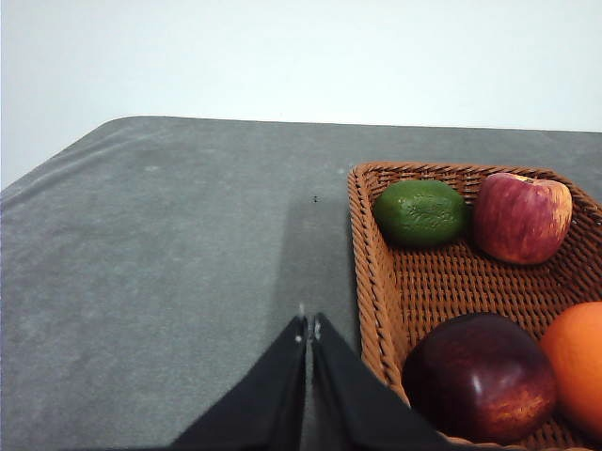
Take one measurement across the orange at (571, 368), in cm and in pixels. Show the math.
Real size ≈ 6.0 cm
Edge pixels: (571, 306), (571, 421)
Size in the image = 421 - 306 = 115 px
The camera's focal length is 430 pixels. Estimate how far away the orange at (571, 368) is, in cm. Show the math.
Distance from the camera = focal length × real size / size in the image = 430 × 6.0 / 115 = 22.4 cm
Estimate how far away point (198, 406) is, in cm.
24.5
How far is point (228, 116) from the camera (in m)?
0.733
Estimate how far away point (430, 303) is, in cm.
31.0
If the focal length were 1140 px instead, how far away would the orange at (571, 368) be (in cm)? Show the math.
Distance from the camera = focal length × real size / size in the image = 1140 × 6.0 / 115 = 59.5 cm
